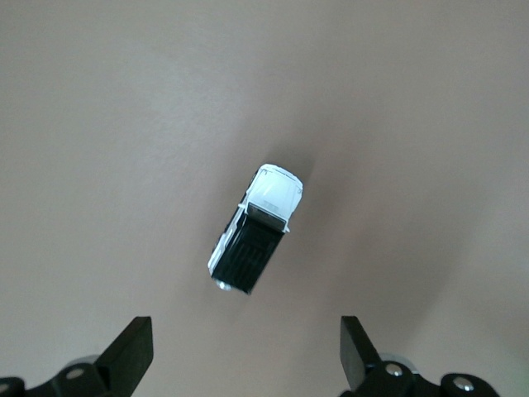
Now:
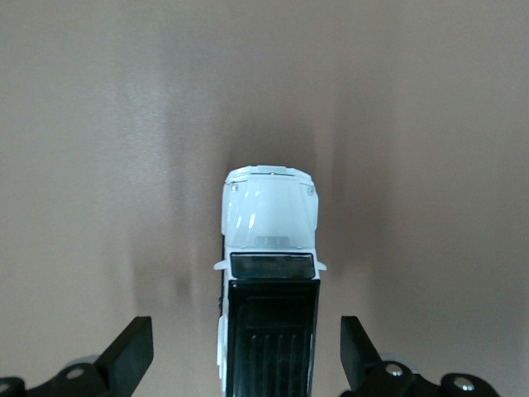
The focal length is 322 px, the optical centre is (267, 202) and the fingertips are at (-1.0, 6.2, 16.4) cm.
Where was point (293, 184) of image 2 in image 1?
[292, 184]
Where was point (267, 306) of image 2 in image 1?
[256, 233]
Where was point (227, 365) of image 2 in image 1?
[223, 250]
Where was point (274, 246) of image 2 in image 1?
[270, 209]
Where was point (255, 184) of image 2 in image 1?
[275, 176]
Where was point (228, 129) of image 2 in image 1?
[272, 143]
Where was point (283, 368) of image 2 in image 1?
[249, 266]
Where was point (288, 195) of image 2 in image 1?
[287, 188]
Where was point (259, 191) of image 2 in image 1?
[275, 180]
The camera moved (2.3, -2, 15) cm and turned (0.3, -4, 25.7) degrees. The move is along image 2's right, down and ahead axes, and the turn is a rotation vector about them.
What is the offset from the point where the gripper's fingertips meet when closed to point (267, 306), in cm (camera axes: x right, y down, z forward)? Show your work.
Same point in image 1: (256, 233)
Lens distortion: small
Corrected for the turn = (256, 233) rotated by (-0.3, 4, -25.7) degrees = (293, 231)
Shift in y = 231 - 306 = -75 px
Pixels from centre = 231 - 202 = 29 px
Depth = (focal length × move down - pixels from centre × move ahead) / shift = (322 × (-2) - 29 × 15) / (-75) = (-644 - 435) / (-75) = -1079 / (-75) = 14.4 cm
Right of the camera = (x - centre x) × depth / focal length = (267 - 267) × 14.4 / 322 = 0.0 cm
Down from the camera = (y - centre y) × depth / focal length = (306 - 202) × 14.4 / 322 = 4.7 cm
Offset = (right, down, depth) - fingertips = (0.0, 4.7, 14.4) - (-1.0, 6.2, 16.4) = (1.0, -1.5, -2.0) cm
Between the fingers? maybe
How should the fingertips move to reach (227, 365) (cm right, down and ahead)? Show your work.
Same point in image 1: (223, 250)
Lens distortion: small
Corrected for the turn = (223, 250) rotated by (-0.3, 4, -25.7) degrees = (270, 261)
Shift in y = 261 - 365 = -104 px
Pixels from centre = 261 - 202 = 59 px
Depth = (focal length × move down - pixels from centre × move ahead) / shift = (322 × (-2) - 59 × 15) / (-104) = (-644 - 885) / (-104) = -1529 / (-104) = 14.7 cm
Right of the camera = (x - centre x) × depth / focal length = (227 - 267) × 14.7 / 322 = -1.8 cm
Down from the camera = (y - centre y) × depth / focal length = (365 - 202) × 14.7 / 322 = 7.4 cm
Offset = (right, down, depth) - fingertips = (-1.8, 7.4, 14.7) - (-1.0, 6.2, 16.4) = (-0.8, 1.2, -1.7) cm
Between the fingers? maybe
